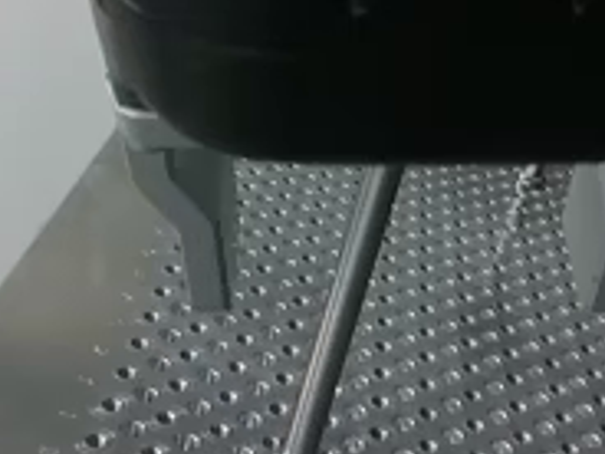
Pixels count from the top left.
In the real scene, the point at (333, 337) and the point at (422, 195) are separated by 27.3 centimeters, point to point.
A straight line from the point at (350, 205) to the point at (93, 116) would be 84.0 centimeters long.
The vector from the point at (435, 231) to the point at (310, 389) has a length of 22.8 centimeters.
The estimated depth of the point at (350, 205) from the camera is 55.1 centimeters.
Measured from the camera, the farther of the point at (422, 195) and the point at (333, 337) is the point at (422, 195).
From where the picture was taken, the point at (435, 231) is about 54.6 centimeters away.
